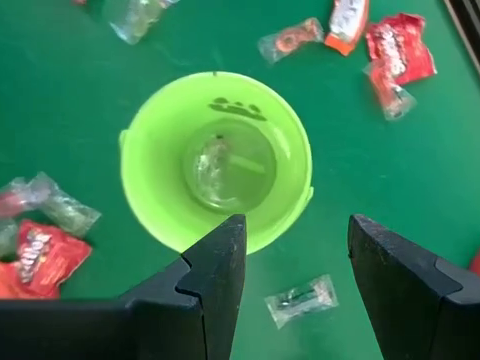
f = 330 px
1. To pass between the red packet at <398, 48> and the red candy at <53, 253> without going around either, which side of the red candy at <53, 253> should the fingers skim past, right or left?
right
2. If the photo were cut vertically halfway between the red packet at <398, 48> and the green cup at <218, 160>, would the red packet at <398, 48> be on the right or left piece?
right
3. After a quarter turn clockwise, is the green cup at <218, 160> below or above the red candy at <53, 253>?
below
